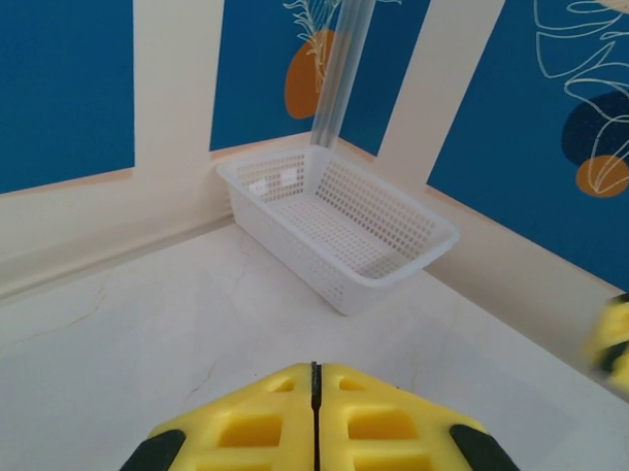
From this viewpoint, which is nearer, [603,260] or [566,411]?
[566,411]

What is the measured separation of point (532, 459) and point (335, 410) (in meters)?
0.526

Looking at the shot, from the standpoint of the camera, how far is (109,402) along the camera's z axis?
41.0cm

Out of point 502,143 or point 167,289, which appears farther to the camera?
point 502,143

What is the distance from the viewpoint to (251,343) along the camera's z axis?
1.681 ft

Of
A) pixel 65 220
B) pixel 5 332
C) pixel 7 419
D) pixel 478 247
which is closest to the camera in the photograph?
pixel 7 419

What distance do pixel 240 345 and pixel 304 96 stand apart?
1.521 ft

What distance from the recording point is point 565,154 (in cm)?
57.9

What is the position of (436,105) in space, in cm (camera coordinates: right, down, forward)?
(20.4, -21.7, 67.7)

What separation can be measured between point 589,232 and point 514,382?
245 millimetres

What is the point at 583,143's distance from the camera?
562mm

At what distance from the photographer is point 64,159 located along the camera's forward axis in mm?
471

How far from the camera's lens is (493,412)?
0.512m

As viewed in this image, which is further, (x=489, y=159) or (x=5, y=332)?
(x=489, y=159)

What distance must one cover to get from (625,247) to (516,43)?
12.90 inches

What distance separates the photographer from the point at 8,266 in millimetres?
487

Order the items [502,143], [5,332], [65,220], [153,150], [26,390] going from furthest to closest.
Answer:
1. [502,143]
2. [153,150]
3. [65,220]
4. [5,332]
5. [26,390]

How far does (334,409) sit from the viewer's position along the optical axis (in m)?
0.070

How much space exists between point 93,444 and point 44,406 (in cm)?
6.6

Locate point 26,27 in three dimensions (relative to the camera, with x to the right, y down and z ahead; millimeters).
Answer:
(-274, -198, 379)

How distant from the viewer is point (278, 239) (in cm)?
61.3

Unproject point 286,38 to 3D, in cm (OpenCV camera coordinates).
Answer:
(-4.5, -30.9, 63.1)

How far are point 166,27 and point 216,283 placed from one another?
33.8cm
